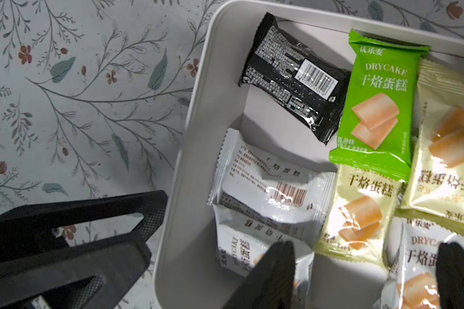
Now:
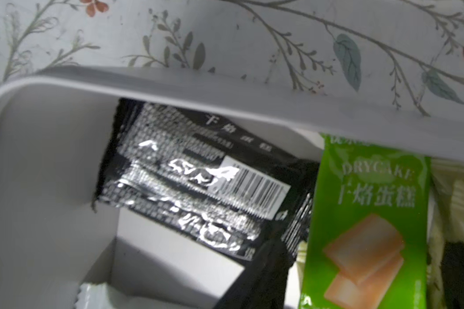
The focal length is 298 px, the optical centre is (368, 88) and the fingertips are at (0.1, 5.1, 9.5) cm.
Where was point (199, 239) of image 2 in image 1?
[287, 107]
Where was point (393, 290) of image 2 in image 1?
[390, 135]
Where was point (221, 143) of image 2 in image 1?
[303, 52]
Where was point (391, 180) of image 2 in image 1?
[393, 75]
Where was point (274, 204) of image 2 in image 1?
[328, 89]
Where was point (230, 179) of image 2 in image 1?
[307, 71]
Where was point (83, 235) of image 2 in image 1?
[233, 98]
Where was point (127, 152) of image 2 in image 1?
[259, 53]
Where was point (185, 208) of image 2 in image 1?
[283, 86]
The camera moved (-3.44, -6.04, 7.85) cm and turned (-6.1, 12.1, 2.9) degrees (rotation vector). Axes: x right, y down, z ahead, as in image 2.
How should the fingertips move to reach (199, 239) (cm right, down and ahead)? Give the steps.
In image 1: (287, 107)
Lens distortion: small
With the camera's turn undone = (287, 107) rotated by (6.1, -12.1, -2.9) degrees = (215, 82)
Shift in y = 82 - 239 = -157 px
Pixels from centre = 82 - 88 = -6 px
Depth = (focal length * move down - pixels from centre * move ahead) / shift = (298 * (-6.04) - (-6) * 7.85) / (-157) = (-1799.92 - (-47.1)) / (-157) = -1752.82 / (-157) = 11.2 cm
Right of the camera ~ -6.4 cm
Down from the camera ~ 5.3 cm
From the fingertips = (right, down, depth) - fingertips = (-6.4, 5.3, 11.2) - (0.1, 5.1, 9.5) = (-6.5, 0.2, 1.7) cm
Between the fingers? no
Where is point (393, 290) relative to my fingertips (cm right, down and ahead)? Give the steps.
In image 1: (390, 135)
Lens distortion: small
With the camera's turn undone = (390, 135) rotated by (6.1, -12.1, -2.9) degrees = (328, 103)
Shift in y = 103 - 290 = -187 px
Pixels from centre = 103 - 88 = 15 px
Depth = (focal length * move down - pixels from centre * move ahead) / shift = (298 * (-6.04) - 15 * 7.85) / (-187) = (-1799.92 - 117.75) / (-187) = -1917.67 / (-187) = 10.3 cm
Right of the camera ~ 0.9 cm
Down from the camera ~ 6.5 cm
From the fingertips = (right, down, depth) - fingertips = (0.9, 6.5, 10.3) - (0.1, 5.1, 9.5) = (0.8, 1.4, 0.8) cm
Between the fingers? maybe
